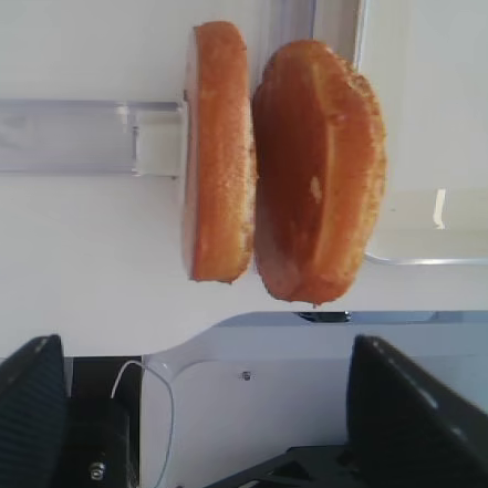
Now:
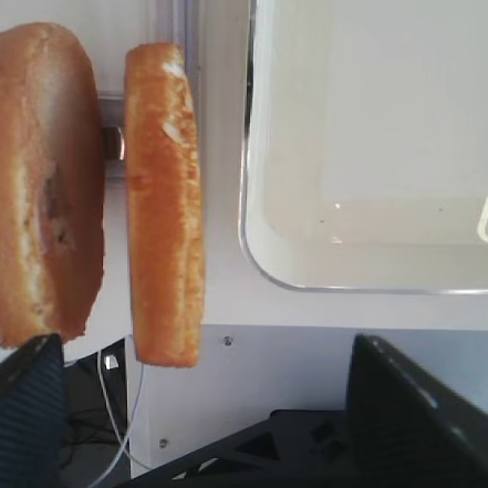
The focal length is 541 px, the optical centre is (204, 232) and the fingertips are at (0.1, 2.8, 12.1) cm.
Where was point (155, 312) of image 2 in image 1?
[342, 225]
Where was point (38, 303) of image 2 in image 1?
[247, 222]
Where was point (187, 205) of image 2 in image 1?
[375, 133]
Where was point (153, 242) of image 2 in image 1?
[347, 163]
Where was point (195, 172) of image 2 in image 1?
[377, 111]
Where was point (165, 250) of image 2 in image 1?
[357, 169]
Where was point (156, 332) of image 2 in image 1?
[338, 246]
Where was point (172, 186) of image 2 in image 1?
[362, 121]
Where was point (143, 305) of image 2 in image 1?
[335, 219]
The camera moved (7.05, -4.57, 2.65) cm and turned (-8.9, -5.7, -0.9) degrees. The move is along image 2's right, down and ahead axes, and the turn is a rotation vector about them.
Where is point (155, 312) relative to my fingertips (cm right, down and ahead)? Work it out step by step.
Same point in image 1: (342, 225)
Lens distortion: small
Without the rotation = (342, 225) rotated by (8.9, 5.7, 0.9) degrees = (404, 141)
Parallax in x = 404 − 155 = 249 px
Pixels from centre = 404 − 204 = 200 px
Depth = (focal length × move right − pixels from centre × move ahead) / parallax = (541 × 7.05 − 200 × 2.65) / 249 = (3814.05 − 530) / 249 = 3284.05 / 249 = 13.2 cm
Right of the camera = (x − centre x) × depth / focal length = (155 − 204) × 13.2 / 541 = -1.2 cm
Down from the camera = (y − centre y) × depth / focal length = (312 − 232) × 13.2 / 541 = 2.0 cm
Offset = (right, down, depth) − fingertips = (-1.2, 2.0, 13.2) − (0.1, 2.8, 12.1) = (-1.3, -0.8, 1.1) cm
Would the fingertips close on that exact spot? maybe
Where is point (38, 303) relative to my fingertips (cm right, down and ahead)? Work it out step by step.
Same point in image 1: (247, 222)
Lens distortion: small
Without the rotation = (247, 222) rotated by (8.9, 5.7, 0.9) degrees = (304, 137)
Parallax in x = 304 − 38 = 266 px
Pixels from centre = 304 − 204 = 100 px
Depth = (focal length × move right − pixels from centre × move ahead) / parallax = (541 × 7.05 − 100 × 2.65) / 266 = (3814.05 − 265) / 266 = 3549.05 / 266 = 13.3 cm
Right of the camera = (x − centre x) × depth / focal length = (38 − 204) × 13.3 / 541 = -4.1 cm
Down from the camera = (y − centre y) × depth / focal length = (303 − 232) × 13.3 / 541 = 1.7 cm
Offset = (right, down, depth) − fingertips = (-4.1, 1.7, 13.3) − (0.1, 2.8, 12.1) = (-4.2, -1.1, 1.2) cm
Would the fingertips close on that exact spot? no
